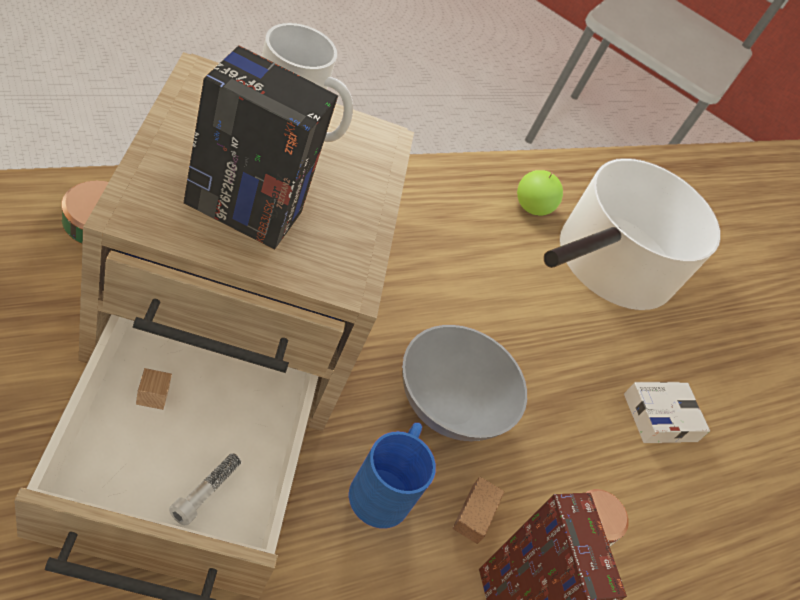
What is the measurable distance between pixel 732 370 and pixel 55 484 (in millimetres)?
908

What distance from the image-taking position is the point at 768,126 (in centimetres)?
307.6

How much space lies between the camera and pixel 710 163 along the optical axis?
1.531 m

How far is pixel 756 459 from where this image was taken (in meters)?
1.103

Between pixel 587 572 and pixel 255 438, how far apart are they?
1.191 feet

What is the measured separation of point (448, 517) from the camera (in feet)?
2.975

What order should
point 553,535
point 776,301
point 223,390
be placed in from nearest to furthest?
point 553,535 → point 223,390 → point 776,301

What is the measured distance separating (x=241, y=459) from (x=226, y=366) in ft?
0.374

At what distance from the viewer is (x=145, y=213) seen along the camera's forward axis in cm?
76.3

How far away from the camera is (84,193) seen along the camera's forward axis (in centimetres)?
98.5

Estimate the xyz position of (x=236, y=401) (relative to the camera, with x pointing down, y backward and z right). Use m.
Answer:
(0.109, -0.892, -0.176)

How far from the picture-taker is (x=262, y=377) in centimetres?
92.1

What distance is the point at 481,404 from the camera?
101.0 cm

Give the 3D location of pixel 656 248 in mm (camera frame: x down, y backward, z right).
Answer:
(-82, -1314, 406)

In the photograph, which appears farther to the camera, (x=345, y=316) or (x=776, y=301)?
(x=776, y=301)

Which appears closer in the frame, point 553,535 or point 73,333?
point 553,535

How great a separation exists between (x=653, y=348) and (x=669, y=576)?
34.0 cm
